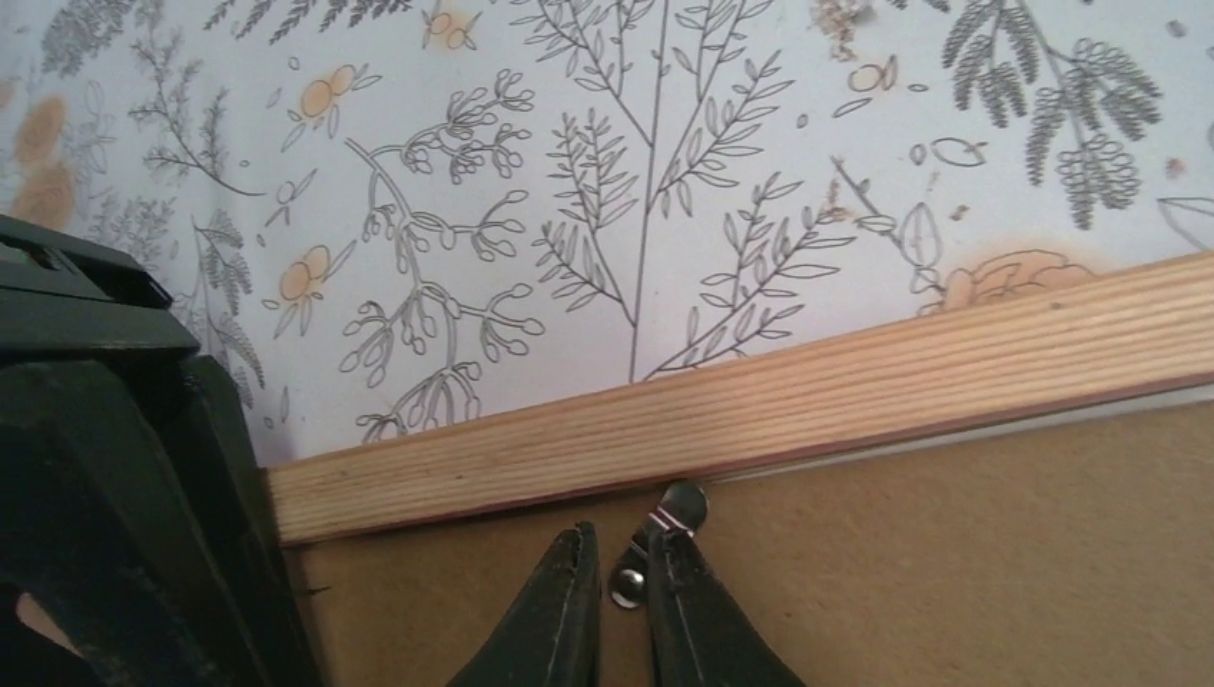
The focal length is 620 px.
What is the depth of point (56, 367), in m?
0.070
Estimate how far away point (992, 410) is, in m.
0.082
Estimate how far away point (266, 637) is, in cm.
10.3
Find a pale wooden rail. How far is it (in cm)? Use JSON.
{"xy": [1098, 342], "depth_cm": 7.9}
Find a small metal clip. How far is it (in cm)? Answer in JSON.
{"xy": [680, 514], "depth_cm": 10.1}
